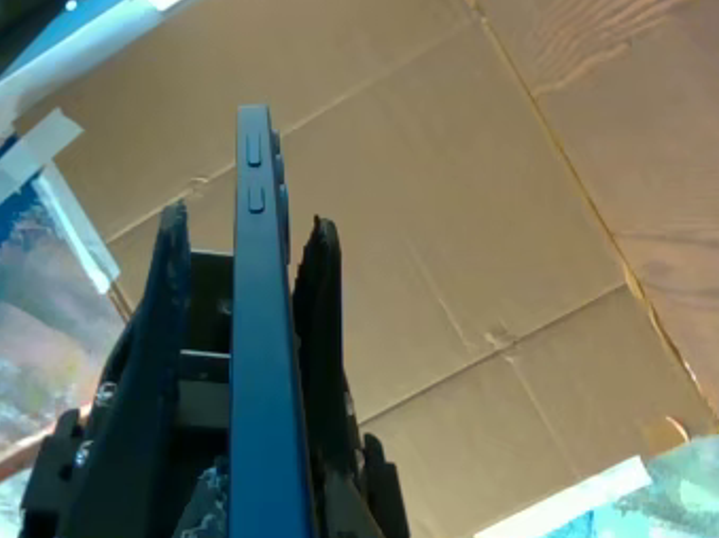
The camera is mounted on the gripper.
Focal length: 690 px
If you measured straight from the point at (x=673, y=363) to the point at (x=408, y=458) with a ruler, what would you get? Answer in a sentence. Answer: They're about 35.5 centimeters apart.
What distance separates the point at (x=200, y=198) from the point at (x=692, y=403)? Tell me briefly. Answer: Close to 68.1 centimeters.
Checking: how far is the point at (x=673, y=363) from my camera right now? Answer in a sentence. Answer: I'd estimate 93.6 centimeters.
